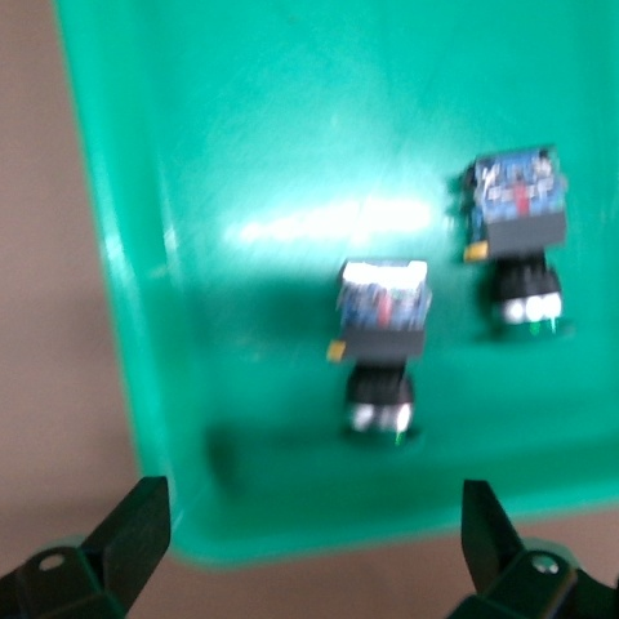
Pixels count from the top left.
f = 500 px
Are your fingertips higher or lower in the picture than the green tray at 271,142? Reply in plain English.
In the picture, the fingertips appear lower than the green tray at 271,142.
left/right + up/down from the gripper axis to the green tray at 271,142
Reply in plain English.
To center the green tray at 271,142 on the tool axis, the gripper moves 0.025 meters left and 0.127 meters up.
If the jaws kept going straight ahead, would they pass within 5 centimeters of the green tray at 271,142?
no
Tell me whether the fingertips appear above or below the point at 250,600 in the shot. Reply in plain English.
In the shot, the fingertips are above the point at 250,600.
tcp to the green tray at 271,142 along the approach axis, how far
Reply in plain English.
The green tray at 271,142 lies ahead of the gripper tips, along the gripper axis, by 0.069 meters.
